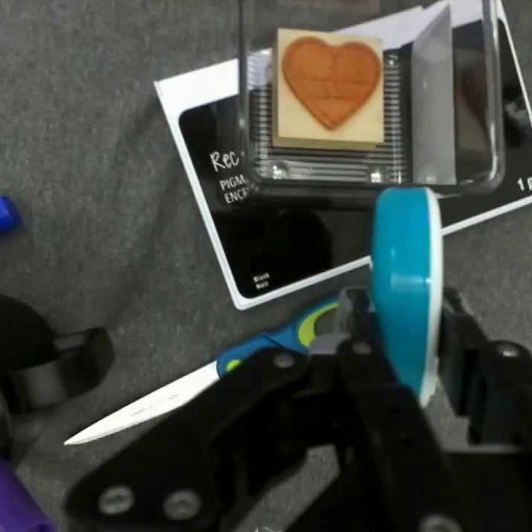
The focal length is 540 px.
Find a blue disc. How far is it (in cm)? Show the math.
Location: (406, 233)
Opposite edges: (372, 296), (441, 296)
Size in the image = 441 - 372 = 69 px
Physical size: about 2.0 cm
Depth = focal length * physical size / size in the image = 540 * 2.0 / 69 = 15.7 cm
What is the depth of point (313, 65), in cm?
25.0
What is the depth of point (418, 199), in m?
0.167
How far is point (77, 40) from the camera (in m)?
0.277
